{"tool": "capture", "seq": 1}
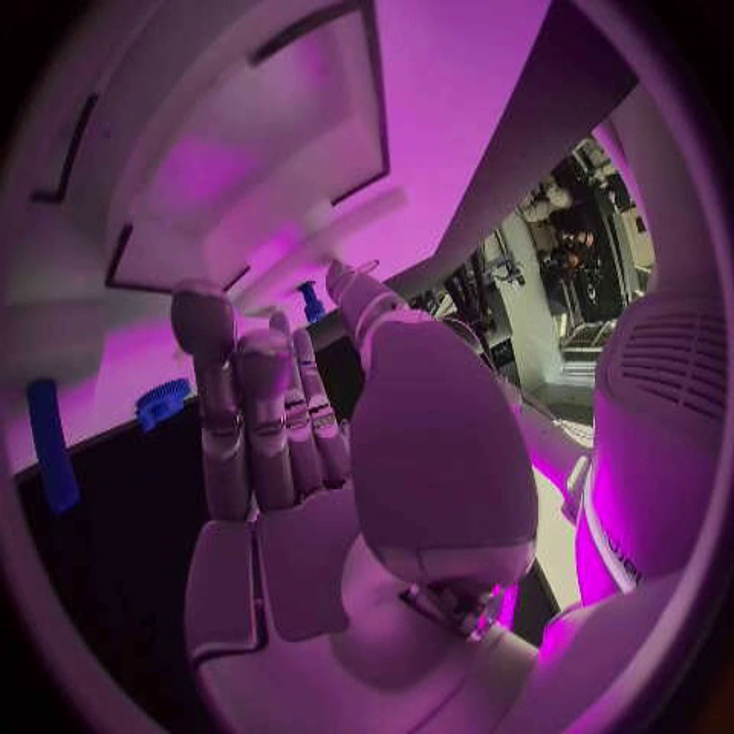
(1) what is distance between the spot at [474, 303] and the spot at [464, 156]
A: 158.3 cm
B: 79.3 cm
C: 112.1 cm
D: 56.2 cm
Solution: D: 56.2 cm
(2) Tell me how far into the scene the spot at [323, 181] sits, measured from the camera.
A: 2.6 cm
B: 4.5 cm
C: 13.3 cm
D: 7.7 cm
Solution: B: 4.5 cm
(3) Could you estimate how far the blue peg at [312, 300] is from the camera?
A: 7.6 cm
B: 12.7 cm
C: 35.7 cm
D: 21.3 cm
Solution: B: 12.7 cm
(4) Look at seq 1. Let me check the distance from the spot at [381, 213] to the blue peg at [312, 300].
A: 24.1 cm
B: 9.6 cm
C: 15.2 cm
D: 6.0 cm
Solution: D: 6.0 cm
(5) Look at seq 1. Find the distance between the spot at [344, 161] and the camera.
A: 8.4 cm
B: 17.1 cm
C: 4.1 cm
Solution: C: 4.1 cm
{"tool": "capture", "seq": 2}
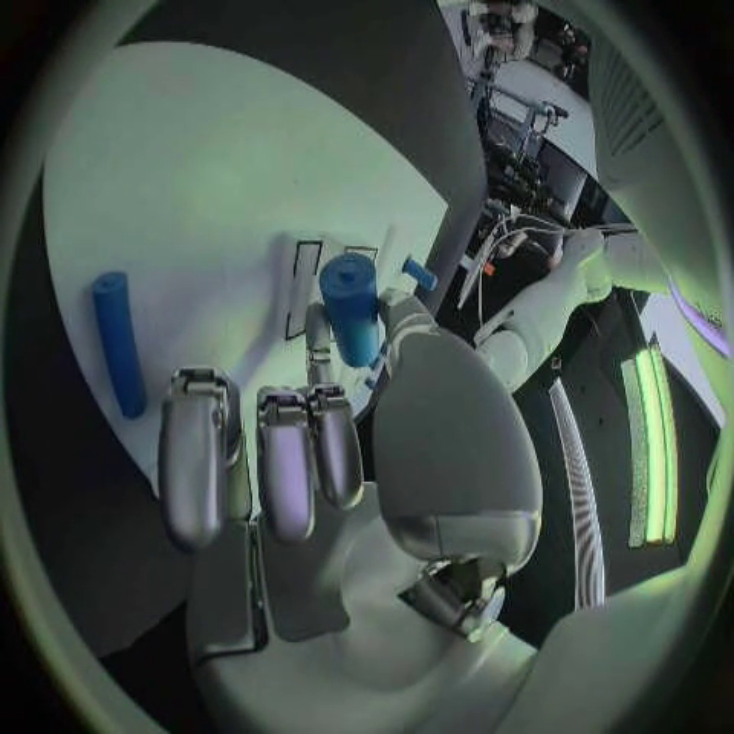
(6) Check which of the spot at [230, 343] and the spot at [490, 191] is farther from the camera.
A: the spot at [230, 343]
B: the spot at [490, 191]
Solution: B: the spot at [490, 191]
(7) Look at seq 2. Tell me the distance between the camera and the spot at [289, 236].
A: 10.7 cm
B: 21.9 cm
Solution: A: 10.7 cm
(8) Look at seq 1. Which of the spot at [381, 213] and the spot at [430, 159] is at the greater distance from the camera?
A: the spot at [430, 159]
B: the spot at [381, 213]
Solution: B: the spot at [381, 213]
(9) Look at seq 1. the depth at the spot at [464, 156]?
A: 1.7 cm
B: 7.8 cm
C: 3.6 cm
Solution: B: 7.8 cm
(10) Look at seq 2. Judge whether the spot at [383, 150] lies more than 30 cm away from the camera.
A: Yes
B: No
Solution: B: No
